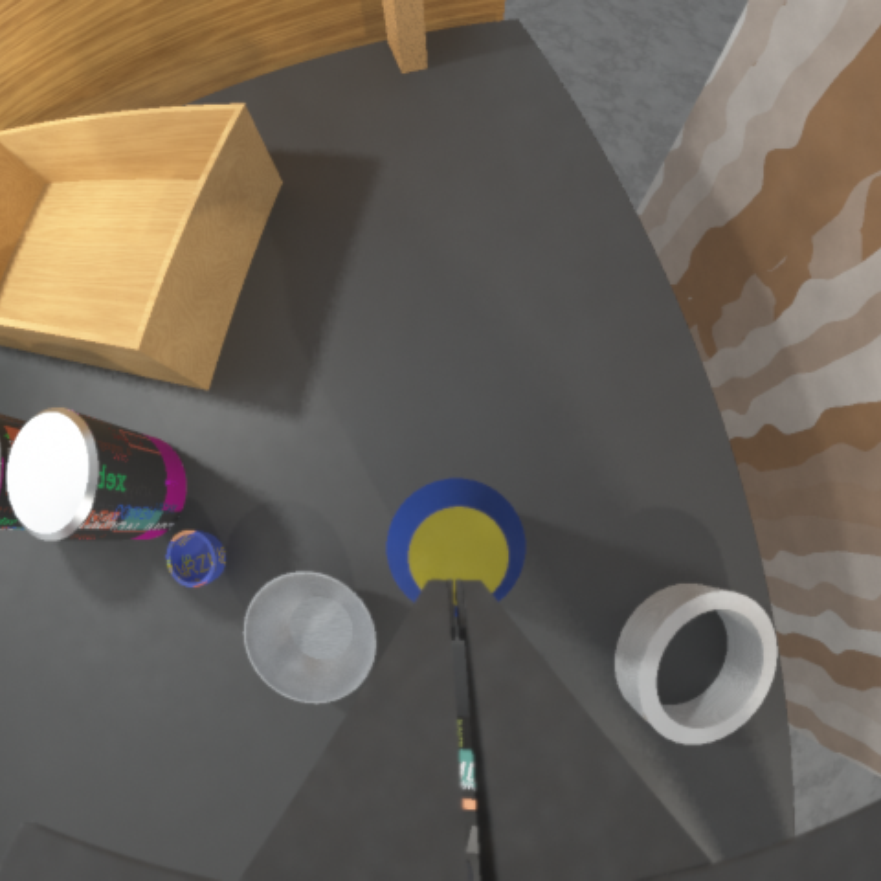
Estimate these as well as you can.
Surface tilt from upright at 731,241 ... 0°
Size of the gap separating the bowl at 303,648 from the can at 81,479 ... 8.4 centimeters
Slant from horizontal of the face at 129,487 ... 90°
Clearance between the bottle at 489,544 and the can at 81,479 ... 15.6 centimeters
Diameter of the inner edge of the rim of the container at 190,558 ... 3.2 centimeters
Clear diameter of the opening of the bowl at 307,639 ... 7.7 centimeters
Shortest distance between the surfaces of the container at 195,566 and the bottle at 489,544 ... 12.4 centimeters
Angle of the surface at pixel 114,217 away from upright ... 90°
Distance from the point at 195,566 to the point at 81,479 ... 11.7 centimeters
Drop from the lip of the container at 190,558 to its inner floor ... 1.5 centimeters
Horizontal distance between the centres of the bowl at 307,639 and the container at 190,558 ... 9.5 centimeters
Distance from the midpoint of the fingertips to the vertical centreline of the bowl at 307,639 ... 9.8 centimeters
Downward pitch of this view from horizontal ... 81°
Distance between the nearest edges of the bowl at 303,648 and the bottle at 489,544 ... 3.5 centimeters
